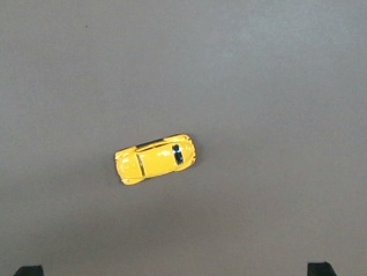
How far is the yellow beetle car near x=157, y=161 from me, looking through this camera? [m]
About 0.559 metres
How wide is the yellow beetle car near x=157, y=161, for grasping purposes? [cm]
About 4.5 centimetres
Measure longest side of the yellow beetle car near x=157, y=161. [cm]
About 10.2 centimetres
